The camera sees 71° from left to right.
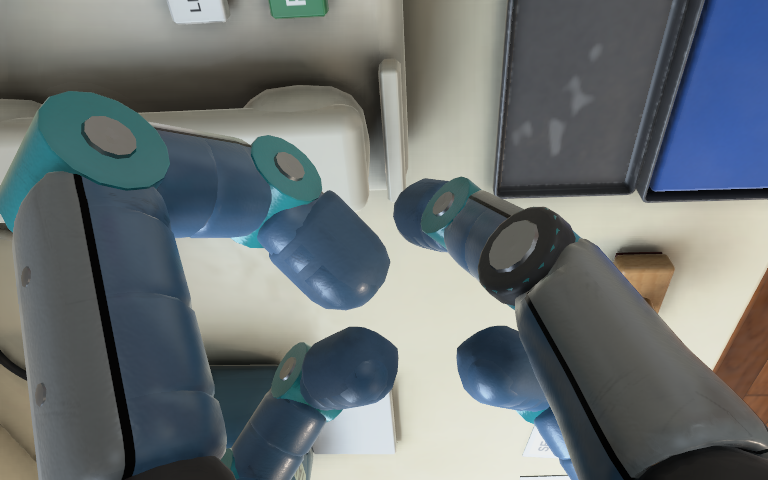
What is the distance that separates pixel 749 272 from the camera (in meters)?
0.32

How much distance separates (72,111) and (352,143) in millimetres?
133

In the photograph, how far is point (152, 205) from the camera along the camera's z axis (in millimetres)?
61

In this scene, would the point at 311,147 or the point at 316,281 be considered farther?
the point at 311,147

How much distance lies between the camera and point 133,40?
20.1 centimetres

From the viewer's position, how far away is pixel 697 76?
22.8cm

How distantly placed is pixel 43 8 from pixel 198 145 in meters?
0.17

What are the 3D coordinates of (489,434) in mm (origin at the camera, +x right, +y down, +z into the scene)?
(87, 160, 440)

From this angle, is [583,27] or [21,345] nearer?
[583,27]

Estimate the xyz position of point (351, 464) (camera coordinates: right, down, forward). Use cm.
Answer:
(-2.9, 20.1, 48.0)

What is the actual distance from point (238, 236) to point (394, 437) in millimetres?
382

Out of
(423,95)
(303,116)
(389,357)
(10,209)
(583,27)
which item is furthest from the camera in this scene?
(423,95)

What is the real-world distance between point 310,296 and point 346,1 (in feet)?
0.45

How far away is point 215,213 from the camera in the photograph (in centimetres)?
7.4

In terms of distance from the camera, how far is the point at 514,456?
0.46 m

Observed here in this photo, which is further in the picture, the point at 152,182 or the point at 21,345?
the point at 21,345

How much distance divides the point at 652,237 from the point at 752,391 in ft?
5.88

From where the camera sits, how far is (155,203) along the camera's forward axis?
0.203 feet

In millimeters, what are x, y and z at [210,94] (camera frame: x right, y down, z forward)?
(-69, -58, 214)

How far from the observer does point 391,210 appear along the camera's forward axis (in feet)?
0.97

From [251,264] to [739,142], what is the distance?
264 mm

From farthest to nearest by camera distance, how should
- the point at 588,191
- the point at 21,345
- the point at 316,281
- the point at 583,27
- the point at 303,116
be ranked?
the point at 21,345, the point at 588,191, the point at 583,27, the point at 303,116, the point at 316,281

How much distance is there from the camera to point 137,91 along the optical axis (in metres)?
0.21
